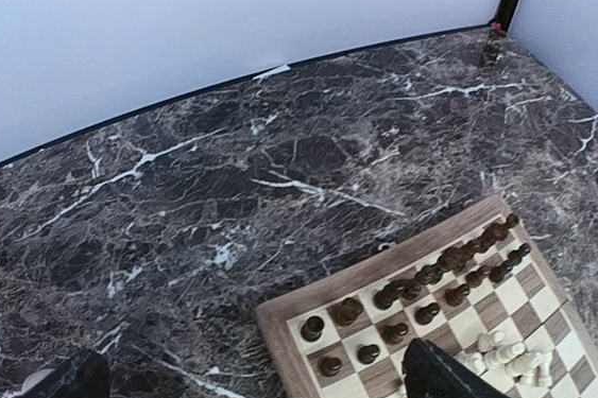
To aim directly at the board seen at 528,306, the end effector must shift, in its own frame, down.
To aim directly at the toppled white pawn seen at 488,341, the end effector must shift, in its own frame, down.
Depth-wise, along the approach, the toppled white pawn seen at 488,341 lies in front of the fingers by 105 mm.
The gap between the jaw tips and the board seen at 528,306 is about 317 mm.
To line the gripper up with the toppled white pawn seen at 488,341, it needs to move 202 mm to the right.
